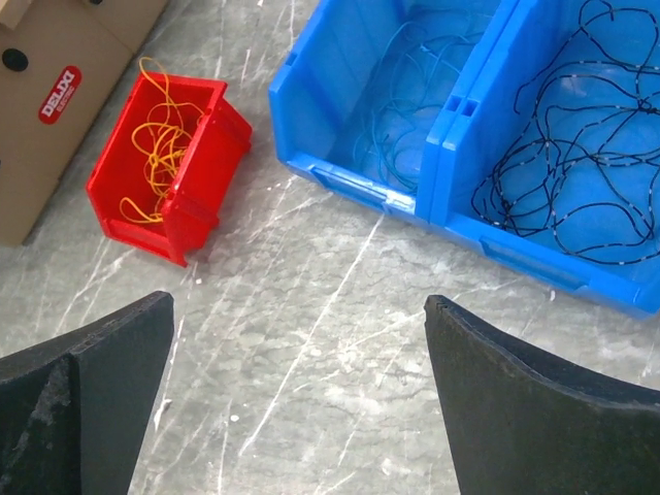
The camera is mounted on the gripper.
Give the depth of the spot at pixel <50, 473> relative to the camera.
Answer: Approximately 79 mm.
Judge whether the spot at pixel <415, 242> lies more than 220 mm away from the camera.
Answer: Yes.
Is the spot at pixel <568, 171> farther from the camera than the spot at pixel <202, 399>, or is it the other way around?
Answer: The spot at pixel <202, 399>.
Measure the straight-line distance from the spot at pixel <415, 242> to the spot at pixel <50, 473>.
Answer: Approximately 346 mm.
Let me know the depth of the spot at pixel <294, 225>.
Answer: Approximately 445 mm.
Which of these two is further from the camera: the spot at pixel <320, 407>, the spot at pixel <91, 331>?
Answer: The spot at pixel <320, 407>.
